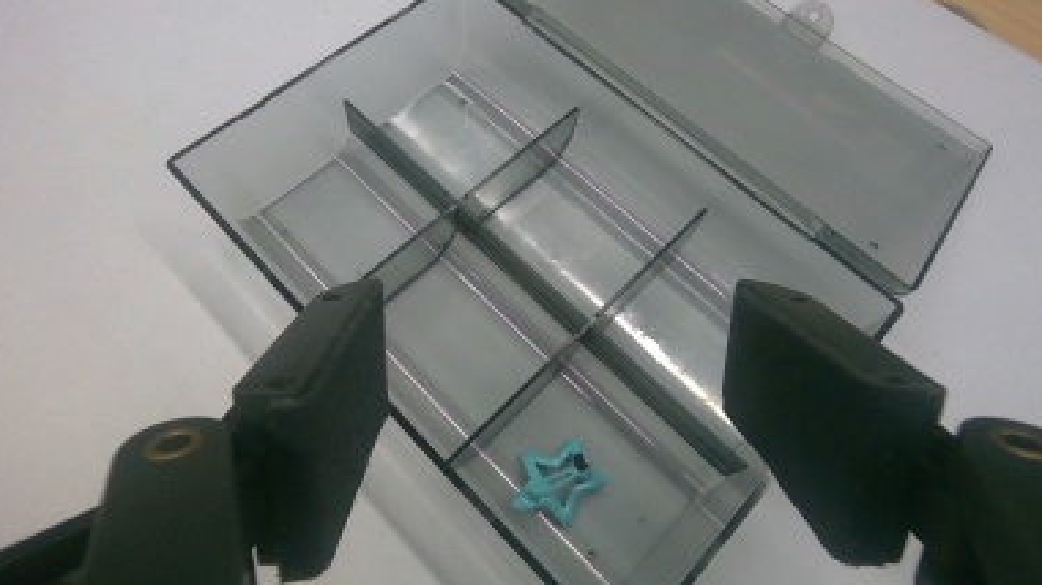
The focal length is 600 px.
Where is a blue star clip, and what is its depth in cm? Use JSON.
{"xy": [559, 479], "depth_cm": 18.3}
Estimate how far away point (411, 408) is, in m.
0.193
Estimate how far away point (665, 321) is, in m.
0.207
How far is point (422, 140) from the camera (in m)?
0.234
